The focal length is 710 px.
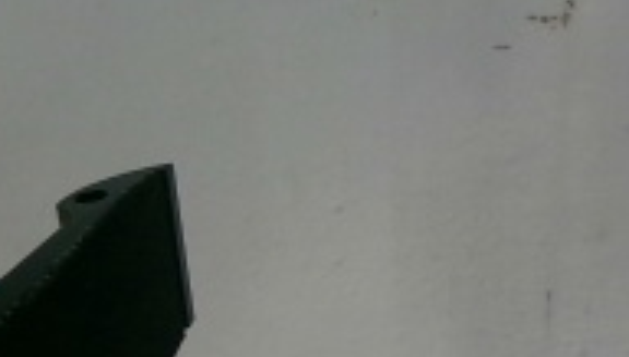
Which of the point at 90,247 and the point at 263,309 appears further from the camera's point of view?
the point at 263,309

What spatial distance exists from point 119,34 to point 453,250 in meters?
0.124

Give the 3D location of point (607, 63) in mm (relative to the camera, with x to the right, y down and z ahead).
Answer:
(90, -35, 206)

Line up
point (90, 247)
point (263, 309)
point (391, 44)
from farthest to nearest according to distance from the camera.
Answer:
1. point (263, 309)
2. point (391, 44)
3. point (90, 247)

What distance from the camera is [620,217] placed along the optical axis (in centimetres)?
22.1

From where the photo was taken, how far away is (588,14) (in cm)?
20.3

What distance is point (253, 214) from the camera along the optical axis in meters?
0.238

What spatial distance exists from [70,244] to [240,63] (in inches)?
5.81

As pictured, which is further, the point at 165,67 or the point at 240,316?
the point at 240,316

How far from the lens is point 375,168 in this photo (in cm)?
22.7

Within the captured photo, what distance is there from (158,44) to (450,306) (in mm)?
125

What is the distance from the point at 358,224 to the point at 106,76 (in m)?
0.090

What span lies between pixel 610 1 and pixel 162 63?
137 mm

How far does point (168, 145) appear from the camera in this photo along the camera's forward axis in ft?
0.768

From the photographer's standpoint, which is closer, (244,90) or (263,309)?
(244,90)

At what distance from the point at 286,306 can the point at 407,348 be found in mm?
44

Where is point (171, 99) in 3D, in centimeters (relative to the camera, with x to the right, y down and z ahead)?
(-4.3, -2.5, 22.9)

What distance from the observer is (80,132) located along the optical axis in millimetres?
237

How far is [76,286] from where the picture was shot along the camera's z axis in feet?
0.264

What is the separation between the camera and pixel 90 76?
0.231 meters

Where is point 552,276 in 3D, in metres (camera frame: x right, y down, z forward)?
(0.079, 0.033, 0.230)

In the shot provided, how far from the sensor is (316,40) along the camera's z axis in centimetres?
21.7

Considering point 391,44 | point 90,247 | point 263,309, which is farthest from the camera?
point 263,309
